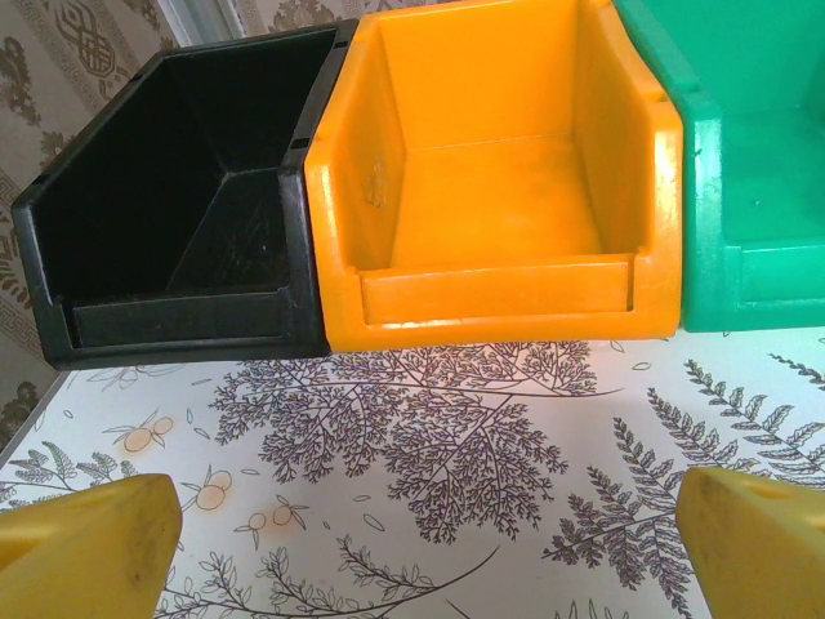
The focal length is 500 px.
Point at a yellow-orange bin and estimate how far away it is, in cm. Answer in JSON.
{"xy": [494, 168], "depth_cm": 28.2}
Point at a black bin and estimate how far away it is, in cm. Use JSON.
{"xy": [164, 232], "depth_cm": 26.7}
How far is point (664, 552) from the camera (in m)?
0.147
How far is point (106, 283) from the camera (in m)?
0.224
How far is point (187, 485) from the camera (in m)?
0.189
